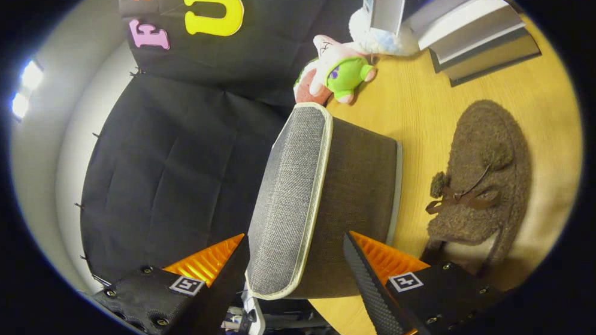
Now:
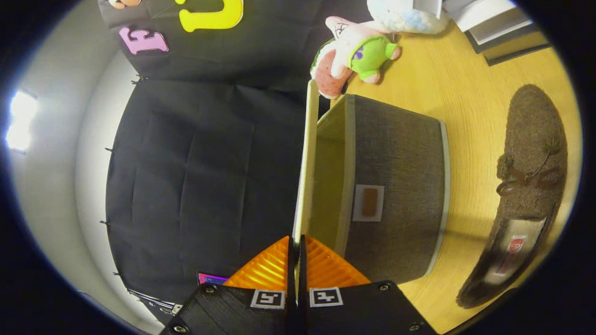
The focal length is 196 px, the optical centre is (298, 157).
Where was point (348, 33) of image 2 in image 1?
[329, 53]
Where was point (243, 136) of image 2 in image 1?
[224, 142]
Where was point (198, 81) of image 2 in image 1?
[191, 82]
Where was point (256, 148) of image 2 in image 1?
[234, 155]
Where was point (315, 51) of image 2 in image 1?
[301, 67]
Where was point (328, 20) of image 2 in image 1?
[316, 38]
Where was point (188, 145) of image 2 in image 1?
[171, 143]
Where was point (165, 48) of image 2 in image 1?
[167, 46]
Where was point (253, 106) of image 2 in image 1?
[239, 114]
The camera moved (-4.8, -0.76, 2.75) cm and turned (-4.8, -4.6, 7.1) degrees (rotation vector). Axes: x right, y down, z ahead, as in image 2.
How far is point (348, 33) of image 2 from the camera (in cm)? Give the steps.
Same point in image 1: (329, 53)
Lens distortion: too large to triangulate
Depth by eye ≈ 37.0 cm
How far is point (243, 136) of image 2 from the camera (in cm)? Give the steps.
Same point in image 1: (224, 142)
Lens distortion: small
Without the rotation = (224, 142) rotated by (4.8, 4.6, -7.1) degrees = (239, 134)
Disparity in x = 239 - 243 = -4 px, too small to triangulate
Depth by eye ≈ 111.3 cm
